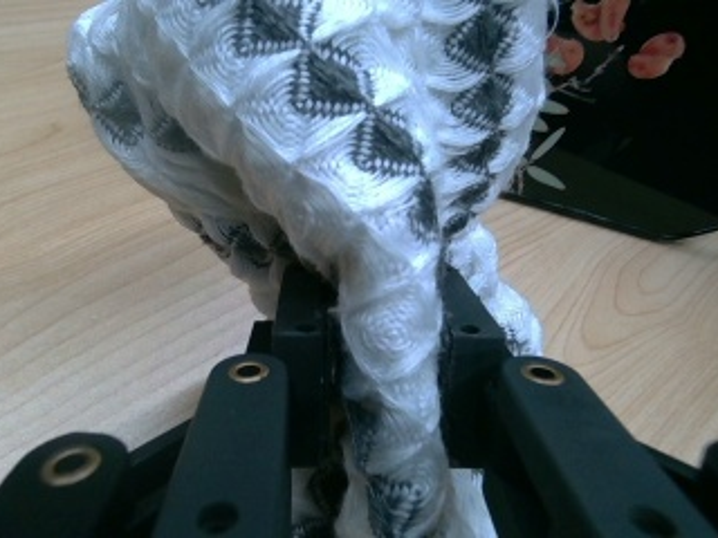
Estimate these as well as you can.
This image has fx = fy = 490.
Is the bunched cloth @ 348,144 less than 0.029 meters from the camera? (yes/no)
No
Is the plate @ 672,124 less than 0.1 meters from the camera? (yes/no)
No
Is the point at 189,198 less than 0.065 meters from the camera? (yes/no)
No
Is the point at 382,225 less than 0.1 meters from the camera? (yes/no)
Yes
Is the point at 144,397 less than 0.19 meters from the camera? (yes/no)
Yes
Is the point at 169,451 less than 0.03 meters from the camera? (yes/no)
No
